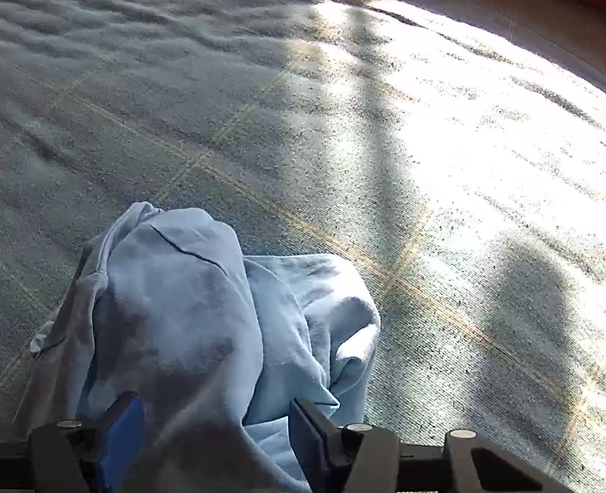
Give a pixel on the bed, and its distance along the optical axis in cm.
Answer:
(108, 115), 35.1 cm

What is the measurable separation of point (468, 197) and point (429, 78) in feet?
0.403

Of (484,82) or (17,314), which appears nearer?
(17,314)

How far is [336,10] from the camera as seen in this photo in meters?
0.421

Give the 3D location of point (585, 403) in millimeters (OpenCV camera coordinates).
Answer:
(188, 92, 253)

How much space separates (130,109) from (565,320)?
35.8cm

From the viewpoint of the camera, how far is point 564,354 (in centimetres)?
26.6

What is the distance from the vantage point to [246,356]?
0.193 meters

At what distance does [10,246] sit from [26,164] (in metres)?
0.077

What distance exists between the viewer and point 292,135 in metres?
0.338

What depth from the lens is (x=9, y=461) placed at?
0.235 feet

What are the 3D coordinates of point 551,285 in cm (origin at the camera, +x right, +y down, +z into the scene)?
(17.0, 2.1, 28.7)

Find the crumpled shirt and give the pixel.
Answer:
(209, 343)

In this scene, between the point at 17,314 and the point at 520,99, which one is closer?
the point at 17,314

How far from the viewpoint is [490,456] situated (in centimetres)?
8.1

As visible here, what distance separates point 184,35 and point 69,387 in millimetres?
335

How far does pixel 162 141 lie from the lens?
0.335m

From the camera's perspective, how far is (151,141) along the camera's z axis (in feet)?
1.101

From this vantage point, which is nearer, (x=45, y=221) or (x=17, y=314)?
(x=17, y=314)
